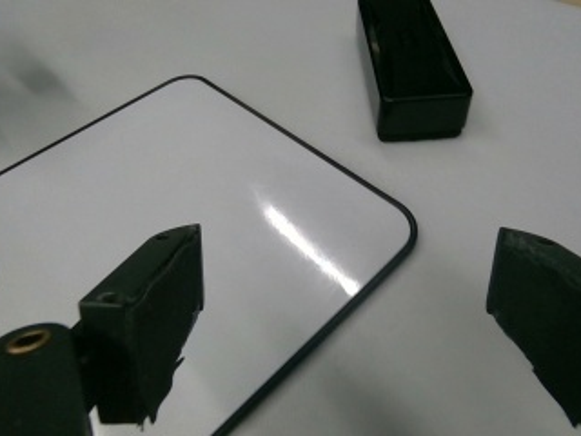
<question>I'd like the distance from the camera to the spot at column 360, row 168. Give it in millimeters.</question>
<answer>Roughly 211 mm.</answer>
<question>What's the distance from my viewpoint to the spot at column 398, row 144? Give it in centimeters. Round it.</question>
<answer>Roughly 22 cm.</answer>
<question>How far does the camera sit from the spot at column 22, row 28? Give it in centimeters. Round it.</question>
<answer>Roughly 36 cm.</answer>
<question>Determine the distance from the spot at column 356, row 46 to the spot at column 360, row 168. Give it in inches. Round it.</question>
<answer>Roughly 5 in.</answer>
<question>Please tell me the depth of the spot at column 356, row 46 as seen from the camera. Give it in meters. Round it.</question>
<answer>Roughly 0.28 m.</answer>
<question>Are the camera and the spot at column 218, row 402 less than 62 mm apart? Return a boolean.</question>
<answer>False</answer>
